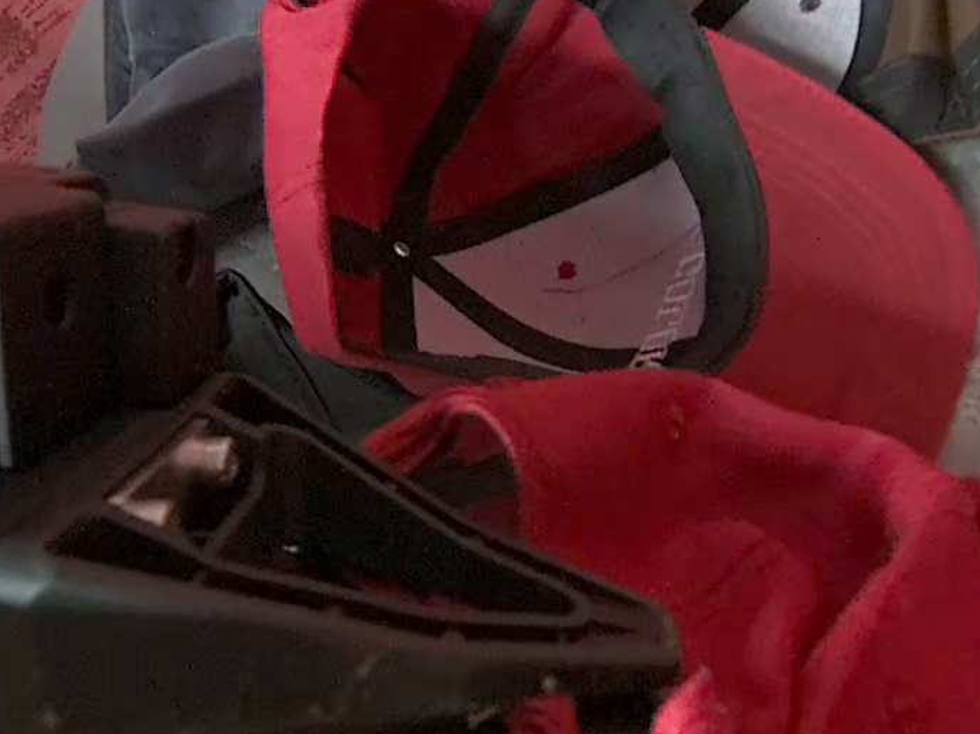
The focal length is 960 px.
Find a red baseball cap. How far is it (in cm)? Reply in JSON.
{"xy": [562, 188], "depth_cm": 40.9}
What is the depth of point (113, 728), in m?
0.10
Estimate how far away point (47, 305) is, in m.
0.12
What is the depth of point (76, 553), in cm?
10.2
